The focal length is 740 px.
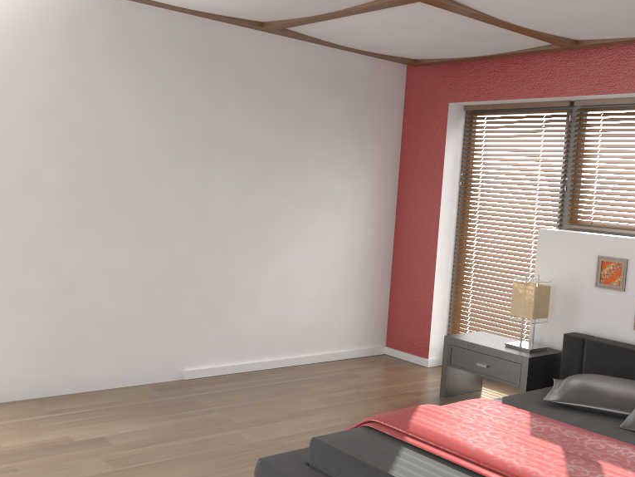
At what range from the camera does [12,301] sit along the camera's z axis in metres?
4.35

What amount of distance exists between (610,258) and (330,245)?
2139mm

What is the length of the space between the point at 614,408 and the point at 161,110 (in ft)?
10.6

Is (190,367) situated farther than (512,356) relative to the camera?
Yes

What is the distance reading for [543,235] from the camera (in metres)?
4.91

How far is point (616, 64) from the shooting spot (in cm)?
461

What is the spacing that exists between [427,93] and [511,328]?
1.98 metres

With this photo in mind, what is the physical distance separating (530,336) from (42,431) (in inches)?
122

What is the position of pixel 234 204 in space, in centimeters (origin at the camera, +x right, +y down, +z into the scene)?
(-58, -24, 520)

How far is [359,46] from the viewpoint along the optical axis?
16.6ft

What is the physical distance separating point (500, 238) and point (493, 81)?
3.83 feet

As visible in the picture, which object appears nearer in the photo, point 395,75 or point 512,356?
point 512,356

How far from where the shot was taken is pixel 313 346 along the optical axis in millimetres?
5767

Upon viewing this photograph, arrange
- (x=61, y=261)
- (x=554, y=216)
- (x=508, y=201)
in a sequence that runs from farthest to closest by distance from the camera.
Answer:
1. (x=508, y=201)
2. (x=554, y=216)
3. (x=61, y=261)

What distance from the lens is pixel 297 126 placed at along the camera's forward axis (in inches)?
215

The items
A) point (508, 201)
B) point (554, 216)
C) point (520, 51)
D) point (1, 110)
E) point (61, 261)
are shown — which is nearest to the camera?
point (1, 110)

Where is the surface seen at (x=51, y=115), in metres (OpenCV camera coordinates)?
(-1.55, -0.72, 4.38)

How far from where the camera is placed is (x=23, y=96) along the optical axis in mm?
4277

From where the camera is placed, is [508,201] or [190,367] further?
[508,201]

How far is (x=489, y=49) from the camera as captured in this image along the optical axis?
15.6 feet

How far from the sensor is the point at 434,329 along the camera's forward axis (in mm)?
5876

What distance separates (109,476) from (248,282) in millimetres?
2133

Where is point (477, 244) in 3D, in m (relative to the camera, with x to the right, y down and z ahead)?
(1.25, 0.05, 5.71)
